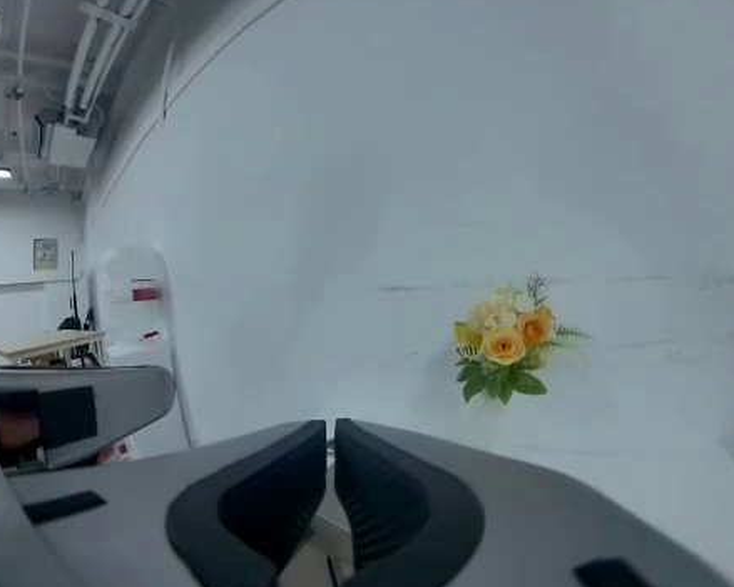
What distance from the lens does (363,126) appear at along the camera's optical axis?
0.503m

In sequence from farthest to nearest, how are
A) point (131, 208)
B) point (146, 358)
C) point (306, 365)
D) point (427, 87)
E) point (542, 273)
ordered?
1. point (131, 208)
2. point (146, 358)
3. point (306, 365)
4. point (427, 87)
5. point (542, 273)

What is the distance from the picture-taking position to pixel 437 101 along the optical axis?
432mm

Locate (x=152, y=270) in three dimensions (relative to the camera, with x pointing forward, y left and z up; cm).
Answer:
(95.5, 101.0, 12.0)

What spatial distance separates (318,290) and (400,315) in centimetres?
20.2

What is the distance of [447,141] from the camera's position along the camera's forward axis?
433 mm

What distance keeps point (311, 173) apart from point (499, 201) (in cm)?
41.3

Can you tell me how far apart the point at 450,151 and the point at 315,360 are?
0.534m

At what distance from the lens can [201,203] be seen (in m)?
0.797

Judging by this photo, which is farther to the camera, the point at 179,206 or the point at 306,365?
the point at 179,206

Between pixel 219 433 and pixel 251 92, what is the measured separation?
1.279 meters

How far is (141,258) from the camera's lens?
90.5cm

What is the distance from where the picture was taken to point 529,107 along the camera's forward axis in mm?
363

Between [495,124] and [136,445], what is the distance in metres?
1.692

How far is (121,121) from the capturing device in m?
1.485

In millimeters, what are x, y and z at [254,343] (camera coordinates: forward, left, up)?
(691, 327, -149)

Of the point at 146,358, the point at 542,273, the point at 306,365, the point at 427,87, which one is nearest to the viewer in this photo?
the point at 542,273

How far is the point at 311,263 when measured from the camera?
1.912 feet

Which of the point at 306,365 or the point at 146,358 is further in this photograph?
the point at 146,358

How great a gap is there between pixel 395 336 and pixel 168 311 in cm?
110.0

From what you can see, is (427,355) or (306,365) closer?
(427,355)

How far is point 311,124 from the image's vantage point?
56.1 centimetres

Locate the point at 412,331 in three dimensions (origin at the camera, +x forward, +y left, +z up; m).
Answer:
(0.487, -0.088, -0.074)
